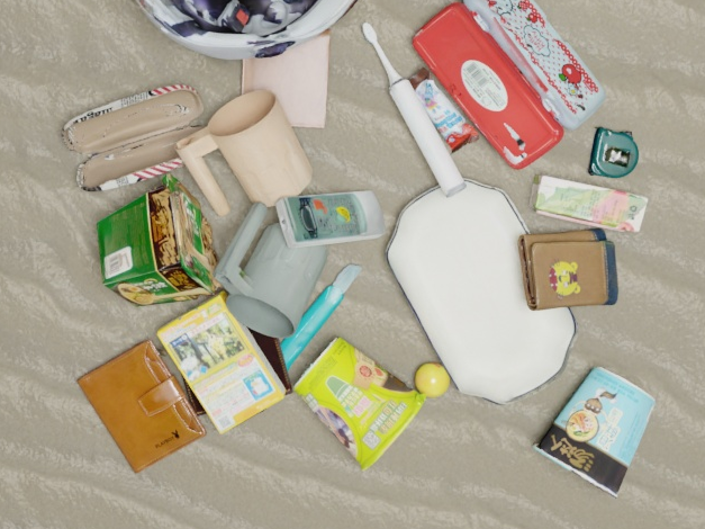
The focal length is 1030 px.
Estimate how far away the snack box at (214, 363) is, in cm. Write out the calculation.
Opposite edges: (189, 310), (255, 415)
Actual size ~ 14.1 cm
Size in the image = sqrt((255 - 189)**2 + (415 - 310)**2) = 124 px
Distance = focal length * actual size / size in the image = 1030 * 14.1 / 124 = 117.1 cm
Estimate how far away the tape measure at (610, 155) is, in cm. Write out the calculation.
Opposite edges: (613, 129), (613, 178)
Actual size ~ 5.6 cm
Size in the image = 178 - 129 = 49 px
Distance = focal length * actual size / size in the image = 1030 * 5.6 / 49 = 117.7 cm
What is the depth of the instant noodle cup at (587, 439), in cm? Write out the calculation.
Opposite edges: (628, 380), (573, 472)
Actual size ~ 12.2 cm
Size in the image = sqrt((628 - 573)**2 + (472 - 380)**2) = 107 px
Distance = focal length * actual size / size in the image = 1030 * 12.2 / 107 = 117.4 cm
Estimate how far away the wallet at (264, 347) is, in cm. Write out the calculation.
Opposite edges: (187, 389), (287, 367)
Actual size ~ 11.9 cm
Size in the image = sqrt((287 - 187)**2 + (389 - 367)**2) = 102 px
Distance = focal length * actual size / size in the image = 1030 * 11.9 / 102 = 120.2 cm
